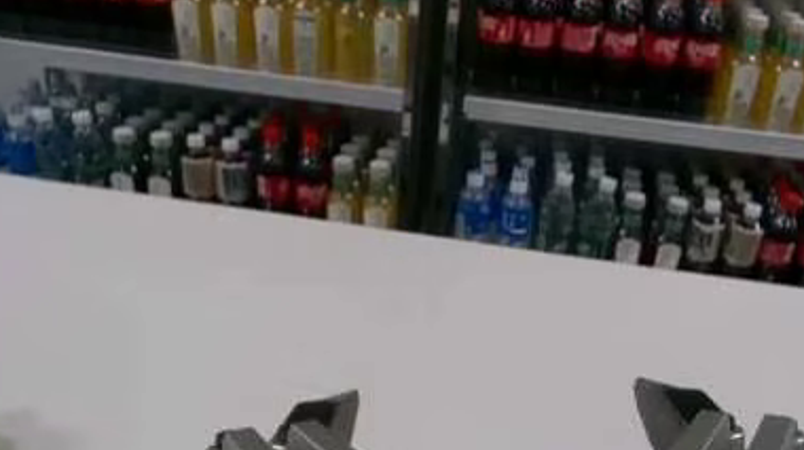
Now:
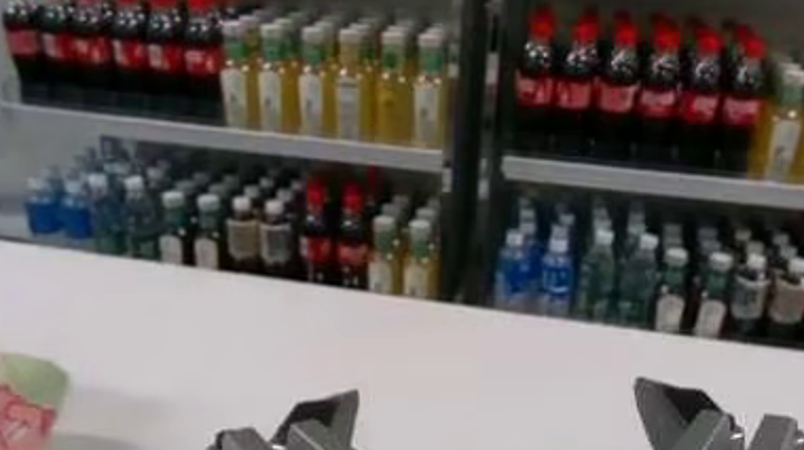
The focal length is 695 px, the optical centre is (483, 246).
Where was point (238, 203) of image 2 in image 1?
[192, 140]
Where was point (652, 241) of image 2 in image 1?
[612, 184]
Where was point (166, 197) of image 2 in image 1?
[116, 133]
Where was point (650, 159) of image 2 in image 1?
[611, 102]
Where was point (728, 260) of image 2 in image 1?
[686, 205]
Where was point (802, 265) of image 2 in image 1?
[757, 210]
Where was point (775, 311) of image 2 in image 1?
[729, 255]
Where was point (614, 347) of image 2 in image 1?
[568, 277]
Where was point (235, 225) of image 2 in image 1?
[190, 162]
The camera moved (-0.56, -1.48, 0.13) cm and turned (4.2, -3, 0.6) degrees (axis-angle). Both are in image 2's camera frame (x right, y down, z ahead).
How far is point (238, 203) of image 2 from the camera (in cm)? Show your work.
Match in image 1: (192, 140)
Lens distortion: small
Without the rotation = (192, 140) rotated by (-4.2, 3, -0.6) degrees = (235, 196)
Shift in y = 196 - 203 = -7 px, too small to triangulate
Depth by eye ≈ 136.4 cm
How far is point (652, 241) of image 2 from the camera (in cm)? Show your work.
Match in image 1: (612, 184)
Lens distortion: small
Without the rotation = (612, 184) rotated by (-4.2, 3, -0.6) degrees = (649, 233)
Shift in y = 233 - 241 = -8 px, too small to triangulate
Depth by eye ≈ 126.9 cm
